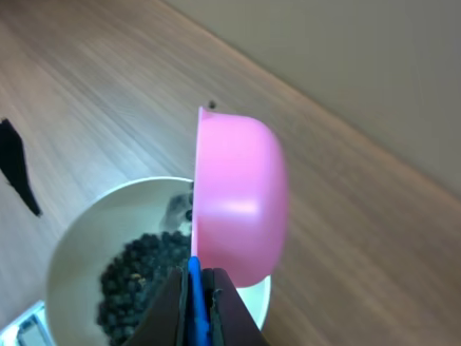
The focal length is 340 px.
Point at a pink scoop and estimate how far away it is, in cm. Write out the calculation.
Position in the image: (241, 192)
Edges: (194, 196), (287, 200)
Apparent span = √((287 - 194)² + (200 - 196)²) = 93 px
Real span ≈ 3.6 cm
Distance from the camera = focal length · real span / apparent span = 340 · 3.6 / 93 = 13.2 cm
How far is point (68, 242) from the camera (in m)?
0.277
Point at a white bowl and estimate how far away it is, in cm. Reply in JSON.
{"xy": [123, 216], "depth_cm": 31.7}
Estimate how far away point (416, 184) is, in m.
0.400
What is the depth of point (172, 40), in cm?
59.5
